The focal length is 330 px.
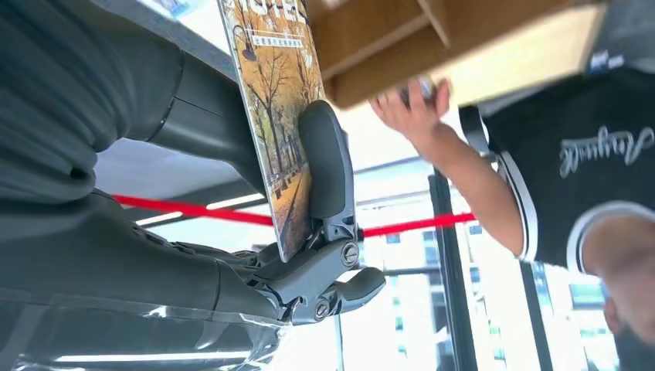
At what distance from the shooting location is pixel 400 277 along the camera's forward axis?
388.5 centimetres

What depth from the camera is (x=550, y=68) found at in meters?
0.49

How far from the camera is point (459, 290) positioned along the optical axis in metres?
3.42

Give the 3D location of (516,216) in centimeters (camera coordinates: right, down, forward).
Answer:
(41.0, 5.9, 71.6)

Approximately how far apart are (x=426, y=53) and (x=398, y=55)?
0.02m

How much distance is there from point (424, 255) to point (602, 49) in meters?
3.61

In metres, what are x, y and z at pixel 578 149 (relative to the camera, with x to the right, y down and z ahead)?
(0.529, -0.084, 0.691)

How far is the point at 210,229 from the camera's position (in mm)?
3735

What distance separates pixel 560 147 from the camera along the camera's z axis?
710 millimetres

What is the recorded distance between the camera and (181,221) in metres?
3.89

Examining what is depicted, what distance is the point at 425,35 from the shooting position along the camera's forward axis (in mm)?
207

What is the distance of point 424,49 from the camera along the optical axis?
0.686ft

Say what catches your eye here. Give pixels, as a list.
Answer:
- room key card (278,116)
